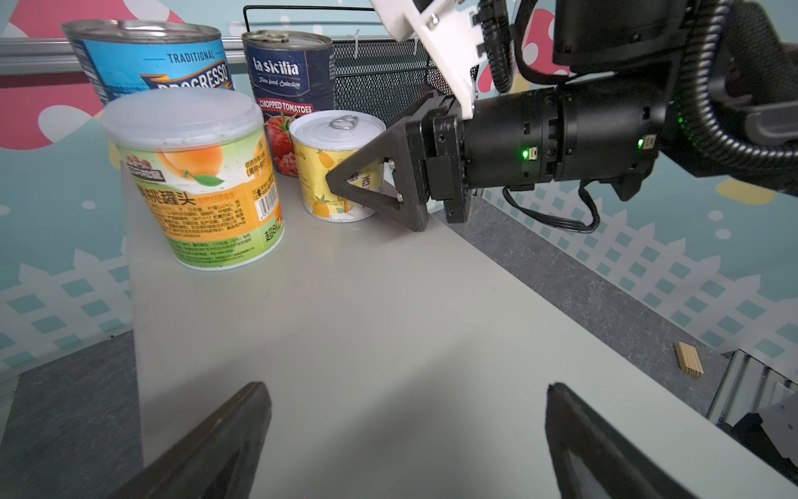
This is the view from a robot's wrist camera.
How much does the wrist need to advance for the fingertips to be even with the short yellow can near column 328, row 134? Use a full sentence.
The remaining forward travel before the fingers are even with the short yellow can near column 328, row 134 is 16.1 centimeters.

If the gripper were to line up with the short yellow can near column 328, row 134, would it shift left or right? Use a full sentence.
For alignment with the short yellow can near column 328, row 134, the direction of travel is left.

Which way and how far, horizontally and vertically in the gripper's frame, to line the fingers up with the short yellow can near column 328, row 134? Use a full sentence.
Aligning the claw with the short yellow can near column 328, row 134 in gripper coordinates takes 5.4 centimeters to the left and 6.0 centimeters up.

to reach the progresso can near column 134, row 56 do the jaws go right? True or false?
false

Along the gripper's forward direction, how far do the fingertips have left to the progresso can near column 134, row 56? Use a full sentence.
Only counting the approach direction, the progresso can near column 134, row 56 is forward of the fingertip plane by 13.6 centimeters.

